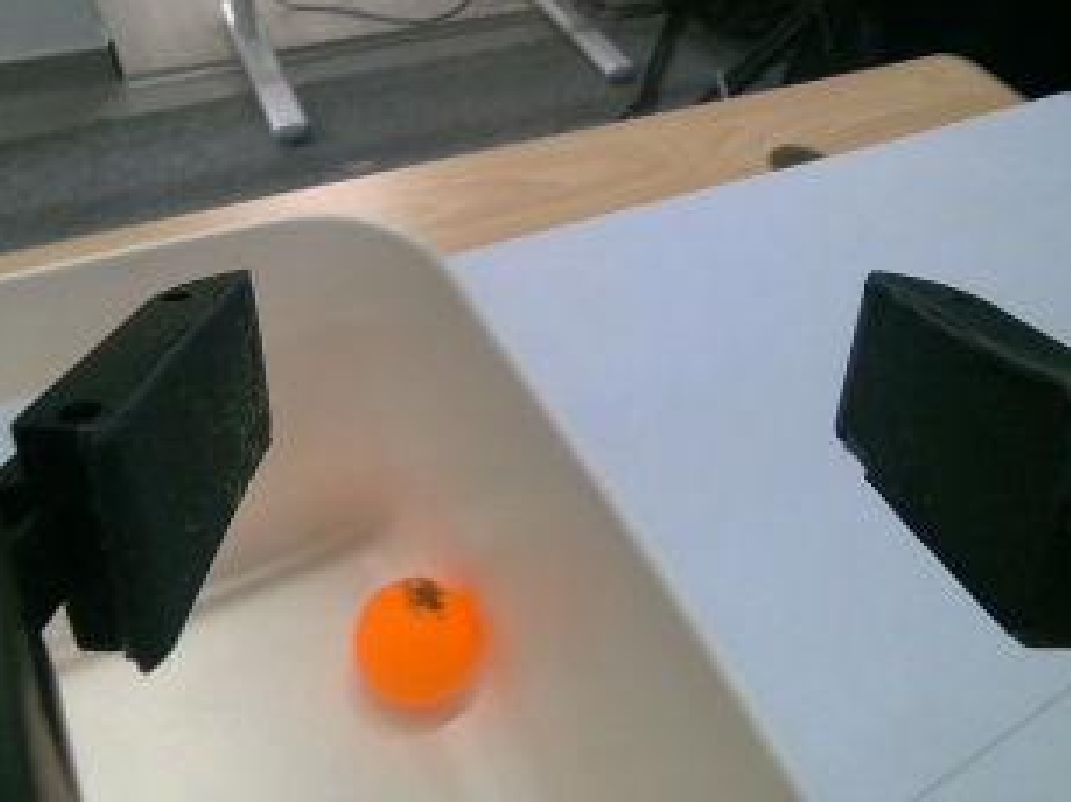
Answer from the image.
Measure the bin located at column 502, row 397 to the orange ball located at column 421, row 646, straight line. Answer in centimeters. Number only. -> 10.5
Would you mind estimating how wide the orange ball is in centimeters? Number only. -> 4.2
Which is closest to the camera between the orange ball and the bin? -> bin
